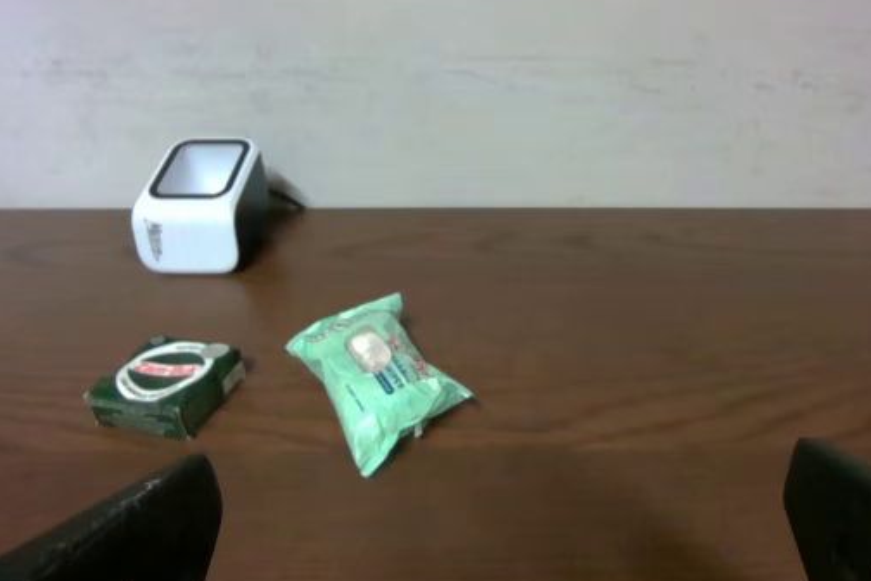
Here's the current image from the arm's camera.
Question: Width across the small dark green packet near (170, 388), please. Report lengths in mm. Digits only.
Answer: 70

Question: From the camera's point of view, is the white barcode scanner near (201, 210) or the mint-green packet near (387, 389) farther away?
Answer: white barcode scanner

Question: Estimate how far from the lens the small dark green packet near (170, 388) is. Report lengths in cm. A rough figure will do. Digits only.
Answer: 32

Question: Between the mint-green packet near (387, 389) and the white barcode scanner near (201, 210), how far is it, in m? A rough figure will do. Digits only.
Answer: 0.26

